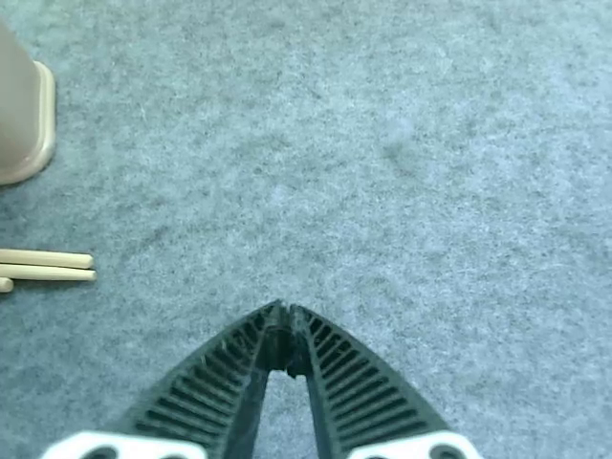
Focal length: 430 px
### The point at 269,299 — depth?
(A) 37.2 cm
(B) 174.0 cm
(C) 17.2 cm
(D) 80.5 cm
C

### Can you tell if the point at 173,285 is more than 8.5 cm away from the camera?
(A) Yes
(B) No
A

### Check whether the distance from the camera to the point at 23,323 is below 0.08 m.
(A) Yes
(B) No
B

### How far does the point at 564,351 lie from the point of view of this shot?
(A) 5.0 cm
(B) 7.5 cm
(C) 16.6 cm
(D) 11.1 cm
C

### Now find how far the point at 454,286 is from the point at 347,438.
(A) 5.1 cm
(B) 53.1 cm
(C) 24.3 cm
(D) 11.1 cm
D

